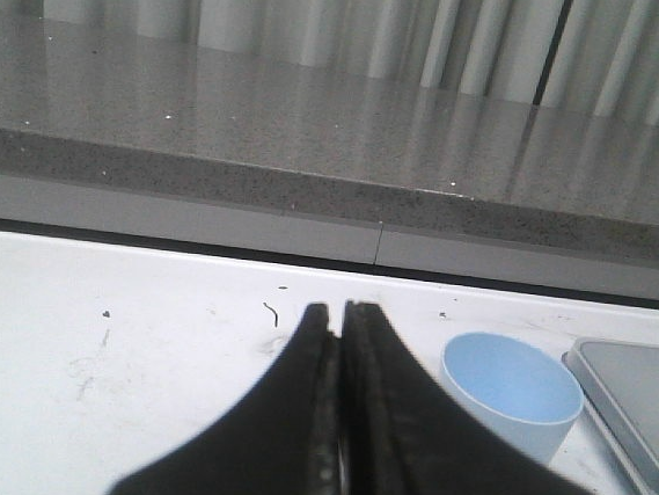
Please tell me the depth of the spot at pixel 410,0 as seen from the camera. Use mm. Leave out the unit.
1068
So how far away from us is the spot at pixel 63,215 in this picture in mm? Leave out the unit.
526
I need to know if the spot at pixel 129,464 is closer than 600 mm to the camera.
yes
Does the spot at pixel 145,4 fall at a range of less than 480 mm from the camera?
no
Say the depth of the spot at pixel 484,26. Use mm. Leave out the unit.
1084
